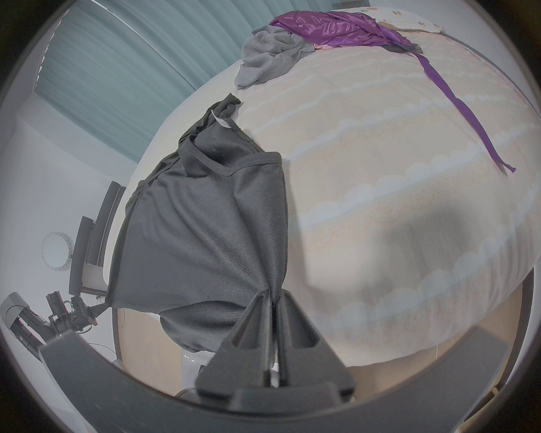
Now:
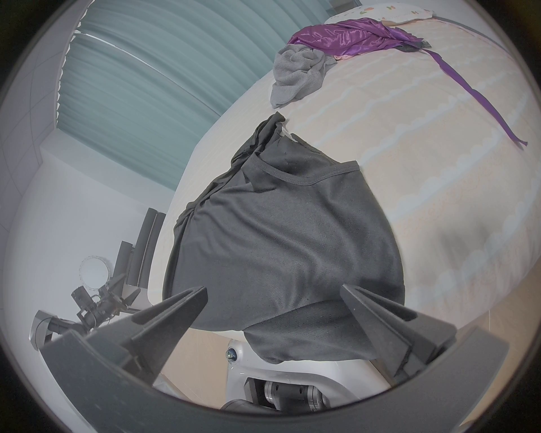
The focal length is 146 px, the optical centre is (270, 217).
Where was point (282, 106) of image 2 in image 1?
[244, 88]
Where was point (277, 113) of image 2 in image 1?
[231, 95]
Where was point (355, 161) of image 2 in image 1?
[277, 153]
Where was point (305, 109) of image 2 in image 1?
[262, 93]
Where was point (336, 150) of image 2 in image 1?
[269, 141]
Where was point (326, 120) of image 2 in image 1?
[274, 107]
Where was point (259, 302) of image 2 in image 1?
[174, 291]
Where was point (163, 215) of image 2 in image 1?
[124, 190]
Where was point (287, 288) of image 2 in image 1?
[194, 282]
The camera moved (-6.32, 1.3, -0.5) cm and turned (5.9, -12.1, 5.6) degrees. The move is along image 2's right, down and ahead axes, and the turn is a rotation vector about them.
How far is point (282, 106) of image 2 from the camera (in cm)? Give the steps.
Same point in image 1: (244, 88)
Lens distortion: too large to triangulate
Depth ≈ 34.6 cm
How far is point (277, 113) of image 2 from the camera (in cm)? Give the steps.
Same point in image 1: (231, 95)
Lens distortion: too large to triangulate
Depth ≈ 28.8 cm
